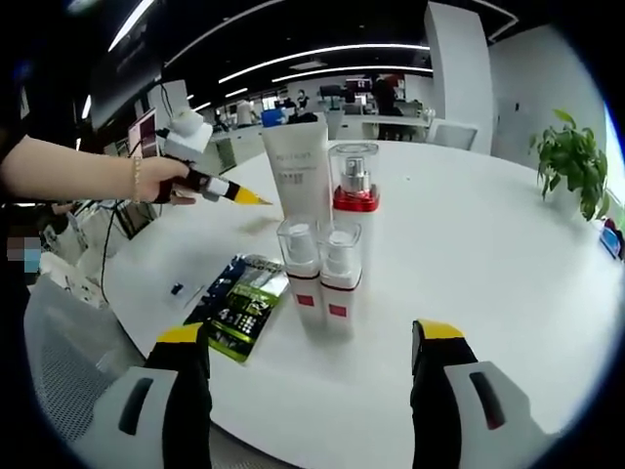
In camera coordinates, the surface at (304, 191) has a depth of 182 millimeters.
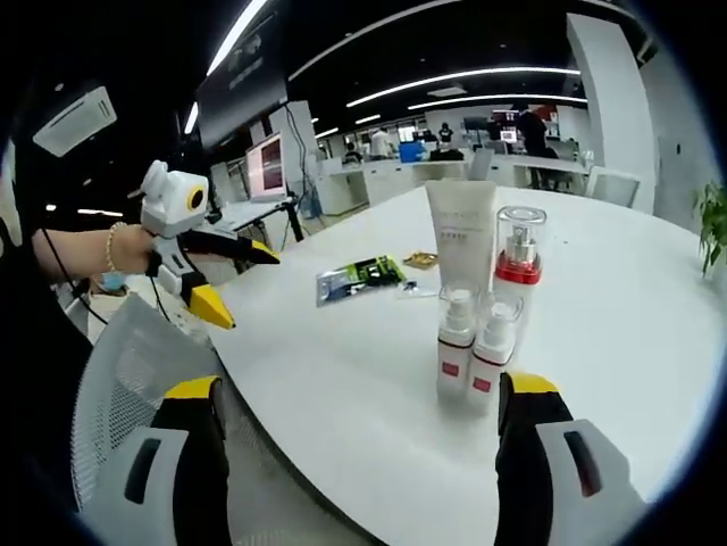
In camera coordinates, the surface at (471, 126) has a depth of 4150 millimeters.
